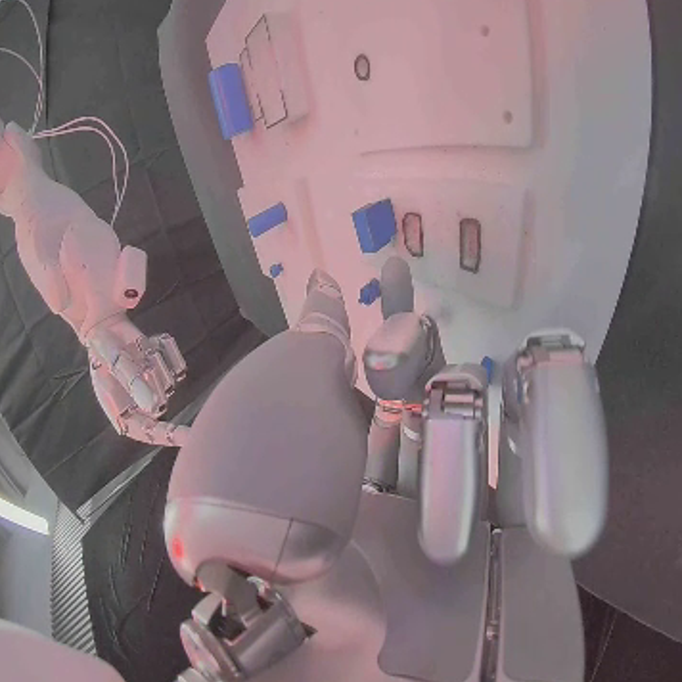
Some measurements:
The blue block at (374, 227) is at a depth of 5.6 in.
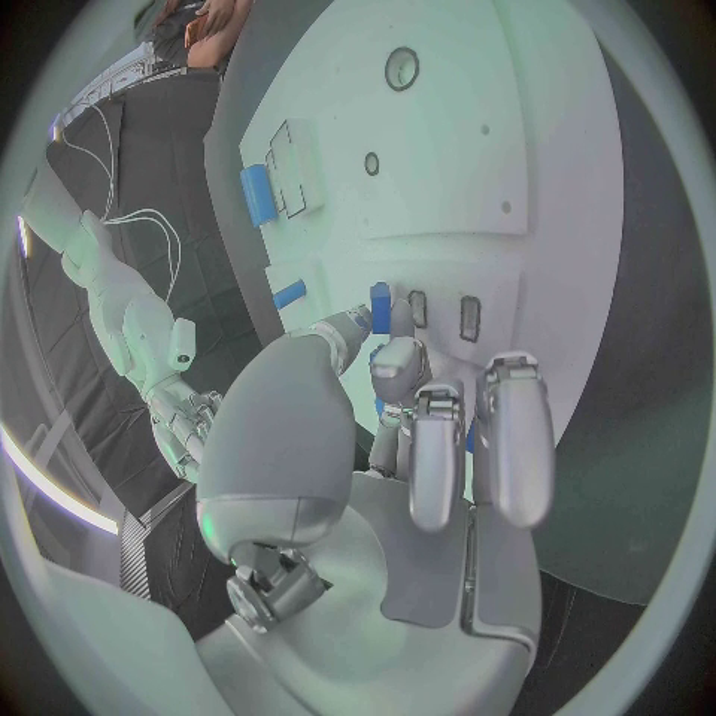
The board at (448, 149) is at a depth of 2.9 in.
